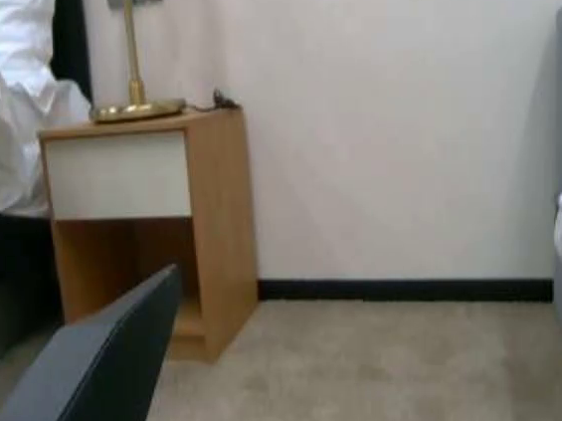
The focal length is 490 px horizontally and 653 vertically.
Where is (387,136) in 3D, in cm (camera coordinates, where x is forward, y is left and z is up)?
(128.3, -28.7, 14.7)

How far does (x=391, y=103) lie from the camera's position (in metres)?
1.264

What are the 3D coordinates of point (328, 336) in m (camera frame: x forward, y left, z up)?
(1.220, -0.123, -0.237)

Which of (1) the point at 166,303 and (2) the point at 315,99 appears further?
(2) the point at 315,99

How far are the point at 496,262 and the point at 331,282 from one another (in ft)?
1.495

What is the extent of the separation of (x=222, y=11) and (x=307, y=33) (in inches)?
9.74

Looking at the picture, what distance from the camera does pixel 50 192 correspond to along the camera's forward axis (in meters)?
1.225

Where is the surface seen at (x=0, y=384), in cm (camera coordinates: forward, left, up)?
(122.2, 64.8, -30.5)

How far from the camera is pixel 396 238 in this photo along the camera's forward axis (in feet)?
4.336

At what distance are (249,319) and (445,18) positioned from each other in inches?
31.17

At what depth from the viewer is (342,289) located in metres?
1.391

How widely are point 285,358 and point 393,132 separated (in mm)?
517

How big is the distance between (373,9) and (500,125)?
0.395 metres

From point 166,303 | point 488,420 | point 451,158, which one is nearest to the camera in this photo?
point 166,303

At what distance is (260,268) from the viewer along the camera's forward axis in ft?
4.827

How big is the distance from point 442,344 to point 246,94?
2.391 feet

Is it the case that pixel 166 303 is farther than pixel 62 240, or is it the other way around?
pixel 62 240

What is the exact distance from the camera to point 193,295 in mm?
1364

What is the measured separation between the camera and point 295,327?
50.65 inches

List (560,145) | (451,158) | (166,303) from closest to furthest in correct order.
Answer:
(166,303), (560,145), (451,158)

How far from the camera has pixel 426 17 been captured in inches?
47.28

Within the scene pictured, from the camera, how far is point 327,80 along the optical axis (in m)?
1.309

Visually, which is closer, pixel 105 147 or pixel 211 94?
pixel 105 147
